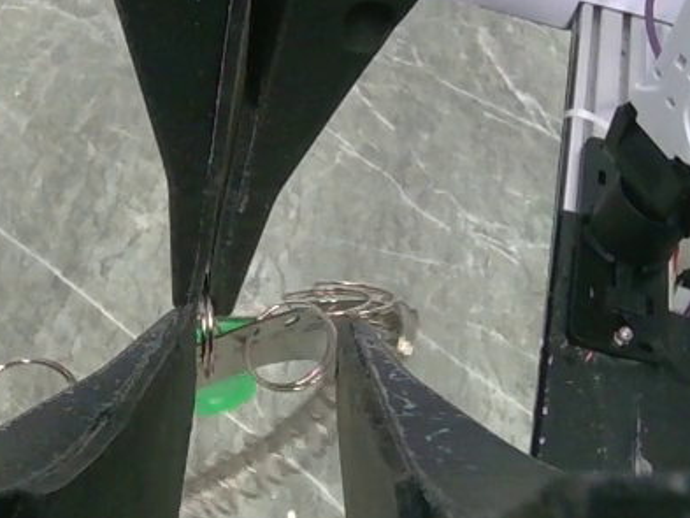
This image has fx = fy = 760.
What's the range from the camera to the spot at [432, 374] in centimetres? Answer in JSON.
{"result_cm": 50.9}

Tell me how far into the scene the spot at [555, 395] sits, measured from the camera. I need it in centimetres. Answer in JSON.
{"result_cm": 51.4}

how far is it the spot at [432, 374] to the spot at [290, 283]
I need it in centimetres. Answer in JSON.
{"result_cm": 11.4}

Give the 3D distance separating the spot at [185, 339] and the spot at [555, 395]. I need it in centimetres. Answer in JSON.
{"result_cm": 42.8}

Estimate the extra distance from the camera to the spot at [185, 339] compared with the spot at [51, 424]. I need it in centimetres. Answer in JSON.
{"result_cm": 3.9}

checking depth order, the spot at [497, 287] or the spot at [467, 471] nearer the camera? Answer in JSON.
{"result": "spot at [467, 471]"}

